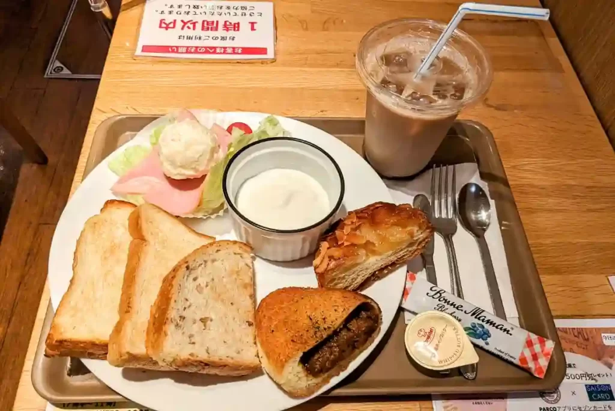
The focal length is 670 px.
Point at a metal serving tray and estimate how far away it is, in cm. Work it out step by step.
Position in the image: (390, 348)
Edges: (50, 307), (537, 278)
Apparent span = √((537 − 50)² + (307 − 278)²) = 488 px
Real span ≈ 34.6 cm
Depth = focal length × real span ÷ apparent span = 670 × 34.6 ÷ 488 = 47.5 cm
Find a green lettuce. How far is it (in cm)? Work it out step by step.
Position in the image: (214, 173)
Edges: (118, 175), (289, 135)
Apparent span = √((289 − 118)² + (175 − 135)²) = 176 px
Real span ≈ 13.9 cm
Depth = focal length × real span ÷ apparent span = 670 × 13.9 ÷ 176 = 52.9 cm
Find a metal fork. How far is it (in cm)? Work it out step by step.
Position in the image: (447, 233)
Edges: (439, 166), (469, 379)
Apparent span = √((469 − 439)² + (379 − 166)²) = 215 px
Real span ≈ 16.7 cm
Depth = focal length × real span ÷ apparent span = 670 × 16.7 ÷ 215 = 52.0 cm
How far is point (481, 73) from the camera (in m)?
0.506
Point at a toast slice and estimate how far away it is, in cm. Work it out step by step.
Position in the image: (148, 280)
Edges: (122, 366), (166, 212)
Apparent span = √((166 − 122)² + (366 − 212)²) = 160 px
Real span ≈ 11.2 cm
Depth = focal length × real span ÷ apparent span = 670 × 11.2 ÷ 160 = 46.9 cm
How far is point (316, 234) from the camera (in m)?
0.473
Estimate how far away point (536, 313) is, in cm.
48.8
